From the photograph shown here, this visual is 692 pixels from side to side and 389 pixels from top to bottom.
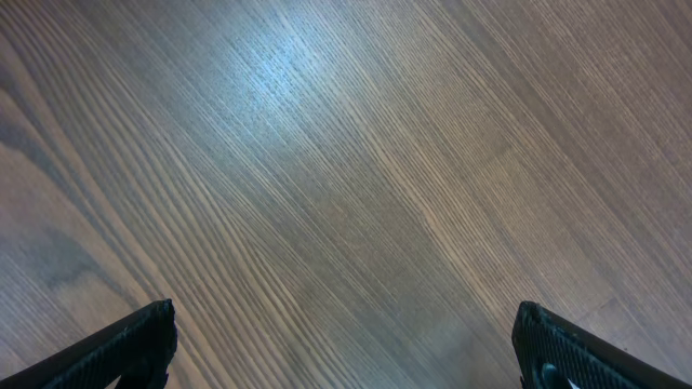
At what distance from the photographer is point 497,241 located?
11.71 inches

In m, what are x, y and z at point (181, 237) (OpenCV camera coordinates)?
(-0.134, 0.034, 0.282)

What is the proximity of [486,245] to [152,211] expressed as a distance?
0.904 feet

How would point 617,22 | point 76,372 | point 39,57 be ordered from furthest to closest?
point 617,22
point 39,57
point 76,372

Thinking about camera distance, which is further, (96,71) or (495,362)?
(495,362)

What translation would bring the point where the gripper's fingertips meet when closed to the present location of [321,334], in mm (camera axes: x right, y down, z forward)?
(-20, 82, 196)

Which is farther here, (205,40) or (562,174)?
(562,174)

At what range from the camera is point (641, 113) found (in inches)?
11.88

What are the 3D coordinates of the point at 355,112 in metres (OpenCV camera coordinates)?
(0.007, -0.067, 0.287)

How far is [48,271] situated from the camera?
0.28 metres

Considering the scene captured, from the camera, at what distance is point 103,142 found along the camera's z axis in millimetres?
276

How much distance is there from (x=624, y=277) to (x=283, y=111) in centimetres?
32.7

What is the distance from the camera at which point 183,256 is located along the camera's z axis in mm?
283

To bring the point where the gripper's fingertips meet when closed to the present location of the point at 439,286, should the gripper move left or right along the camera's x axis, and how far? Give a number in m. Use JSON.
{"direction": "right", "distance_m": 0.079}

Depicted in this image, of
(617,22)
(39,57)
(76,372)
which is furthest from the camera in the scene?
(617,22)

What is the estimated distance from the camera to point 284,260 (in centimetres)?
28.8

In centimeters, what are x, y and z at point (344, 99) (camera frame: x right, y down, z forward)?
(-0.2, -7.8, 28.6)

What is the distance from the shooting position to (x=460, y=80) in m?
0.29

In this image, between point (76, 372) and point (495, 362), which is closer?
point (76, 372)

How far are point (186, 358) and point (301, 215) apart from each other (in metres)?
0.15

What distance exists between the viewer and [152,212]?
280 millimetres

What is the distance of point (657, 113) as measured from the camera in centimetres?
30.3

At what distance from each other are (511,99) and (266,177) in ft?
0.70

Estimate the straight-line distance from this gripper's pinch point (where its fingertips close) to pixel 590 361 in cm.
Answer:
5.6

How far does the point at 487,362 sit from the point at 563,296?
0.289ft

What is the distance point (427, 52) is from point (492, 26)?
2.37 inches

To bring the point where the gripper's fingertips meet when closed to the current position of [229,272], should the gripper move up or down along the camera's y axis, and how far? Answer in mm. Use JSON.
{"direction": "down", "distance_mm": 29}
